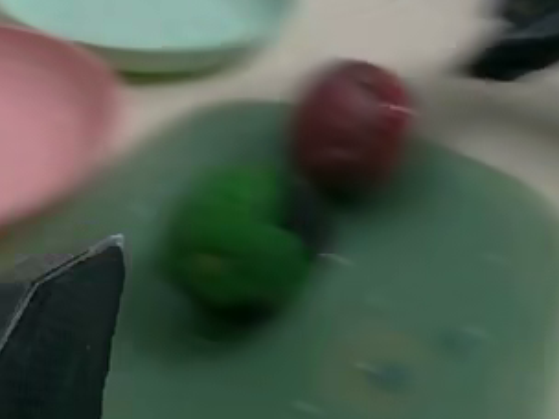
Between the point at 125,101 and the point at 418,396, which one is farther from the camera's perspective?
the point at 125,101

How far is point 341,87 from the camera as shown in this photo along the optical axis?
0.30 m

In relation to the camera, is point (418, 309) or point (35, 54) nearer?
point (418, 309)

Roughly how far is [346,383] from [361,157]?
9.7 centimetres

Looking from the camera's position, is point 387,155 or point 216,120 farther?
point 216,120

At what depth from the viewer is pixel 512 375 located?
0.26 m

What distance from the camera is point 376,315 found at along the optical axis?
0.898 ft

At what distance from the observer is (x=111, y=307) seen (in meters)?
0.09

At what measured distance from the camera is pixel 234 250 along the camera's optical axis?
229 mm

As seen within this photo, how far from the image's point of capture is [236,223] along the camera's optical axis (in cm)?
23.0

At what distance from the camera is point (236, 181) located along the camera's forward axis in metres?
0.24

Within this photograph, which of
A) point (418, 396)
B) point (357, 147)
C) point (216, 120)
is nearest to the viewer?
point (418, 396)

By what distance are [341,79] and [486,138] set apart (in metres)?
0.12

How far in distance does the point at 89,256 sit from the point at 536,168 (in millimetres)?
320

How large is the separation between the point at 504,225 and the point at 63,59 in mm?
233

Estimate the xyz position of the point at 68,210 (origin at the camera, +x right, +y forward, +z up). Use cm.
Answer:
(-8.8, 30.7, 0.0)

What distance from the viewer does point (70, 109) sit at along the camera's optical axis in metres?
0.36

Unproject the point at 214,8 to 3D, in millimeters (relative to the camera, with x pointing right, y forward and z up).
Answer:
(-44, 488, 135)

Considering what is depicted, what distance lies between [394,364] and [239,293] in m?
0.06

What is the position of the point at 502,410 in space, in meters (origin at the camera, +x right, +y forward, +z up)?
(0.076, 0.244, -0.068)

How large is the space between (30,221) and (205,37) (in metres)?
0.20

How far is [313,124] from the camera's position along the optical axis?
30.1cm

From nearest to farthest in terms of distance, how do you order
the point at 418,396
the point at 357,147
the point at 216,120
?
the point at 418,396
the point at 357,147
the point at 216,120
